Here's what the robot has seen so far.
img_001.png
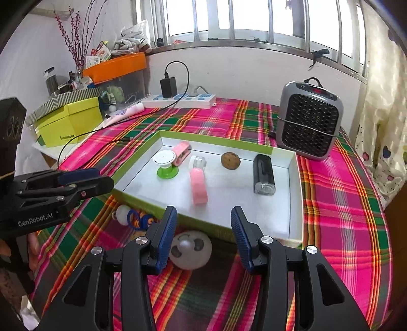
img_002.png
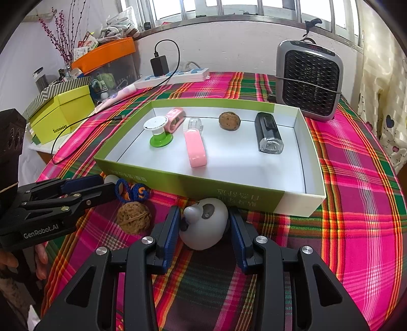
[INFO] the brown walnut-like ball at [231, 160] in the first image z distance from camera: 22cm
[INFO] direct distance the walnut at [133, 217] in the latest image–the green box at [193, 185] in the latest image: 6cm
